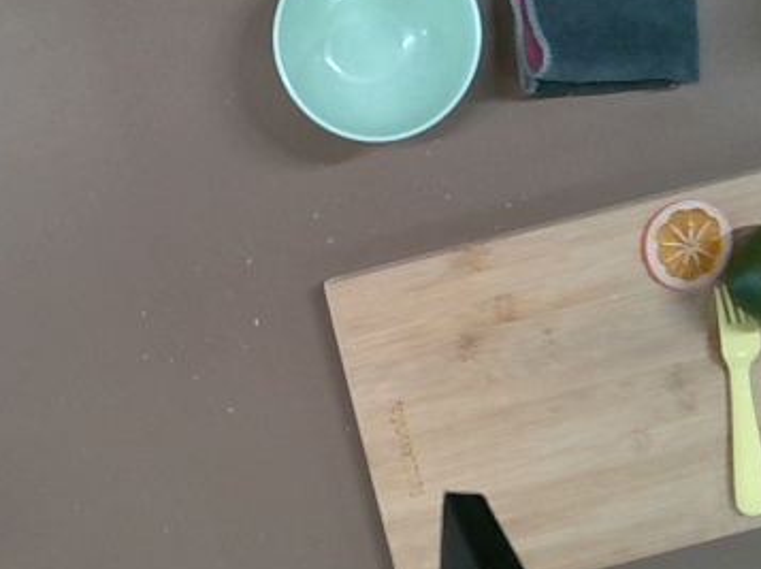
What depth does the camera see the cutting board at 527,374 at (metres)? 0.536 metres
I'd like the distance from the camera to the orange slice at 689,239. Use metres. 0.523 metres
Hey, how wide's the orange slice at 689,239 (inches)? 2.2 inches
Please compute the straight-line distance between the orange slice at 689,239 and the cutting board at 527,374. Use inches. 5.3 inches
